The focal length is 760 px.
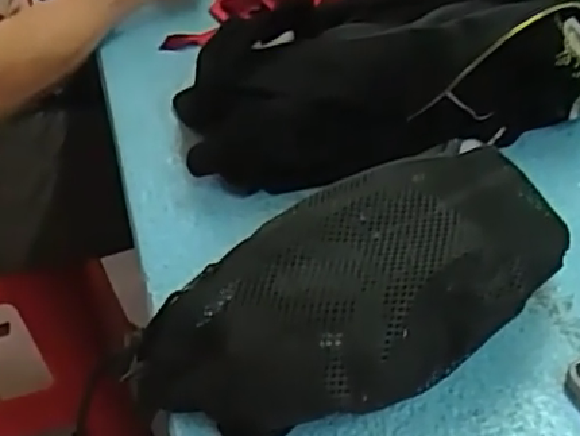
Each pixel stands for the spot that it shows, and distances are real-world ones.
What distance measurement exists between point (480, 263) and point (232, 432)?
0.512 ft

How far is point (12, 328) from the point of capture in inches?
55.92

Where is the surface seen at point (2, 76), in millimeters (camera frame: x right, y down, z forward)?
(-241, -117, 658)

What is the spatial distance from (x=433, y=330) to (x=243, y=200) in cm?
23.0

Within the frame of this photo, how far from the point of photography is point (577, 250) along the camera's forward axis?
500 millimetres

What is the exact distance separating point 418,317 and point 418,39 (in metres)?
0.252

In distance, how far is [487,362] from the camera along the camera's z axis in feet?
1.425

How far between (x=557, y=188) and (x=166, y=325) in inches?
12.45

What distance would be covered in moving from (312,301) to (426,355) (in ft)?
0.208

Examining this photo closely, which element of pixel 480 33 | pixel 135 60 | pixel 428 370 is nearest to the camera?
pixel 428 370

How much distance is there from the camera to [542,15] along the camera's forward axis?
1.777 ft

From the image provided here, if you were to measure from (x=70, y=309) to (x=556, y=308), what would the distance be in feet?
2.125

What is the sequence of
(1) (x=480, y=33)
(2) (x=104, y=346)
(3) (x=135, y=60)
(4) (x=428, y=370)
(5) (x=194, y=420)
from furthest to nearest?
(2) (x=104, y=346), (3) (x=135, y=60), (1) (x=480, y=33), (5) (x=194, y=420), (4) (x=428, y=370)

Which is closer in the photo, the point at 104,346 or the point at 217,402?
the point at 217,402

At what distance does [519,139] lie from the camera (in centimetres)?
60.8

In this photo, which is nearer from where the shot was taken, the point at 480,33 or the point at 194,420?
the point at 194,420

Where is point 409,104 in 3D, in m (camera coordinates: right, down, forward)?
(0.089, -0.083, 0.567)

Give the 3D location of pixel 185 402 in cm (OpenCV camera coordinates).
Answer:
(-5.7, 10.0, 40.6)

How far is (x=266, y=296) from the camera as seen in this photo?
1.264 ft

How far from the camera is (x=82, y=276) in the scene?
91.8cm

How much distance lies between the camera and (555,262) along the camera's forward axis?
413 mm

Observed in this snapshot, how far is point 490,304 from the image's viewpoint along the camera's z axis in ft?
1.268
